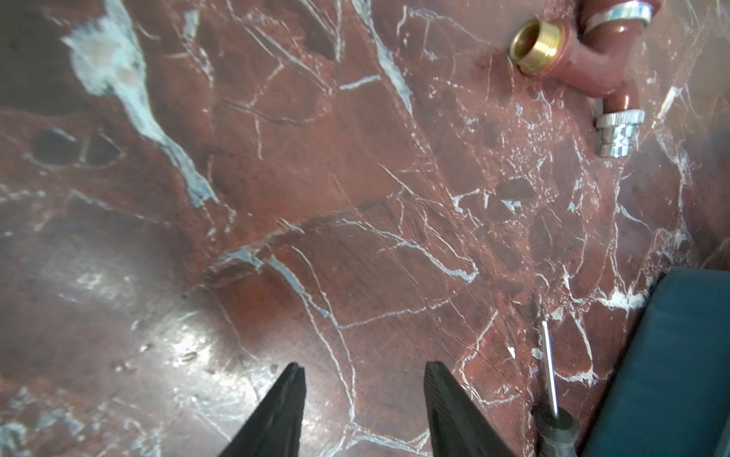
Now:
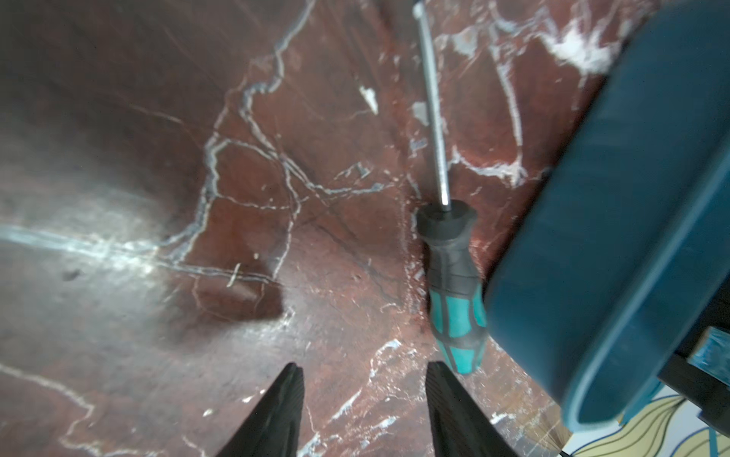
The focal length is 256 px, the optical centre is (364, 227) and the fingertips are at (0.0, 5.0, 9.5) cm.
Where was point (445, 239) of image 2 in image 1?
[560, 442]
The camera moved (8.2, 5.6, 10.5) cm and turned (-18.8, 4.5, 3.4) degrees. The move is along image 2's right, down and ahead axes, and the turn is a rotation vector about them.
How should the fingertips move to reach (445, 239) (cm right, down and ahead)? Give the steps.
Same point in image 1: (560, 442)
Lens distortion: small, but non-square pixels can throw off triangulation
Depth by eye ≈ 10.6 cm
Right of the camera = (x - centre x) * depth / focal length = (445 - 364) * 10.6 / 256 = 3.4 cm
Down from the camera = (y - centre y) * depth / focal length = (239 - 227) * 10.6 / 256 = 0.5 cm
Offset = (right, down, depth) - fingertips = (3.4, 0.5, 10.6) - (0.0, 5.0, 9.5) = (3.4, -4.5, 1.1) cm
If I closed now, would that point be between the fingertips? no
